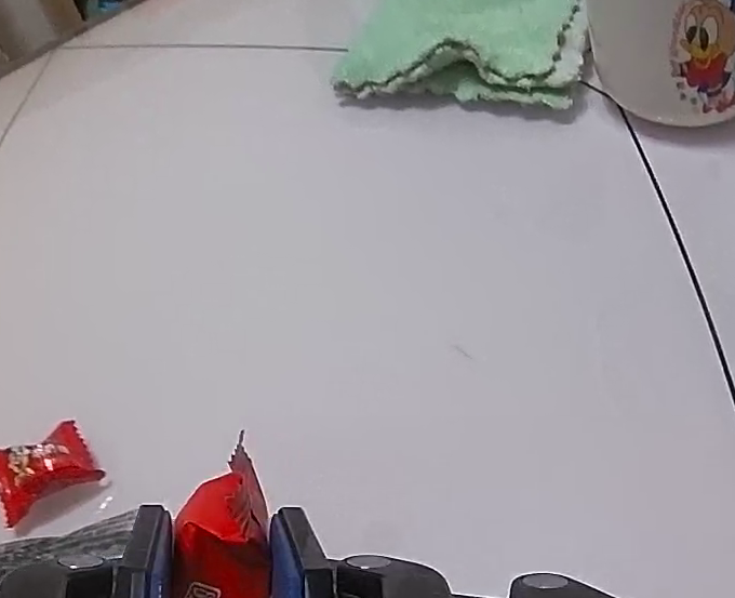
> Say the depth of pixel 258,425.
11.0 inches
> How far from the camera would you say pixel 491,460 is?
9.8 inches
> Please report the distance between the lens and pixel 717,552.
8.3 inches
> Estimate how far from the lens pixel 262,163 is.
15.5 inches
> Distance from camera to pixel 127,239: does it exceed 6 inches?
Yes
> What distance separates pixel 488,94 from the camera?
14.7 inches
> Less than 20 inches from the camera: is that where pixel 301,474 is?
Yes
